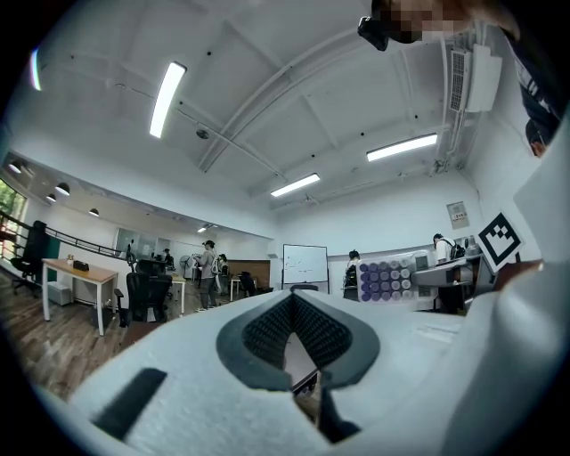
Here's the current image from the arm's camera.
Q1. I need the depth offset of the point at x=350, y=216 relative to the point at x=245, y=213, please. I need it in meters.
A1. -0.58 m

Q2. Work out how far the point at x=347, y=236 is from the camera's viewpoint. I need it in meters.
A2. 3.16 m

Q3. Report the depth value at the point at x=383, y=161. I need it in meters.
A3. 2.38 m

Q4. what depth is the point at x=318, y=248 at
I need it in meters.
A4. 3.32 m

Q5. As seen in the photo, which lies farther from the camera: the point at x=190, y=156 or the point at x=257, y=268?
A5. the point at x=257, y=268

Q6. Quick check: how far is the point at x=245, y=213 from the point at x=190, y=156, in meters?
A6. 2.09 m

